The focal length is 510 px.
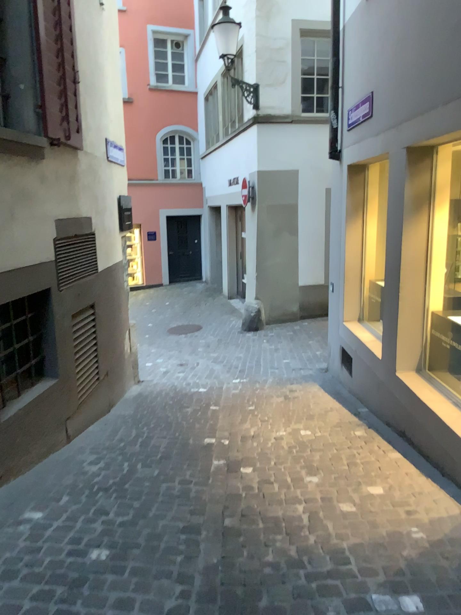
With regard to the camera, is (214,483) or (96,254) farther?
(96,254)

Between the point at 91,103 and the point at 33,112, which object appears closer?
the point at 33,112

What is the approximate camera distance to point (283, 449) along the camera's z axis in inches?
148

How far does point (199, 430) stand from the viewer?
428 centimetres

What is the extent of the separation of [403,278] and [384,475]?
5.16 feet

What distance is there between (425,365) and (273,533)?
6.79 feet

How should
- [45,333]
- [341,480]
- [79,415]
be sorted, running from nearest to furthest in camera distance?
1. [341,480]
2. [45,333]
3. [79,415]

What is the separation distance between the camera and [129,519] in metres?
2.67

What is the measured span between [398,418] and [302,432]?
761 millimetres

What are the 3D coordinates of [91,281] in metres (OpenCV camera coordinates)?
(-1.21, -0.17, 4.47)

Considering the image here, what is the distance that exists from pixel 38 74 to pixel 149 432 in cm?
278

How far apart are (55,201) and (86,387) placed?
1624 millimetres

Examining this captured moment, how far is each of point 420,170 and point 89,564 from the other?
10.9 feet

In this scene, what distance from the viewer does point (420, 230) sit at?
389 centimetres

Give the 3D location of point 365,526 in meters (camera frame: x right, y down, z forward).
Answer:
(0.69, 1.14, 2.58)

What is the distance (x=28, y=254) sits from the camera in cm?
331

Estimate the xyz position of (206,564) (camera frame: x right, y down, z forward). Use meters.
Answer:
(-0.10, 1.19, 2.31)

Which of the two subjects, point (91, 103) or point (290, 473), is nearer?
point (290, 473)

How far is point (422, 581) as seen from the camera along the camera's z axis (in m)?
2.11

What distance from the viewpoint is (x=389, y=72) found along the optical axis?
402cm

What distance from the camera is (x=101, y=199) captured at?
15.4 ft

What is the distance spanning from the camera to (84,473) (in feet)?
10.7

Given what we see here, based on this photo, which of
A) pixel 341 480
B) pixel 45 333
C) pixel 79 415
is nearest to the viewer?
pixel 341 480
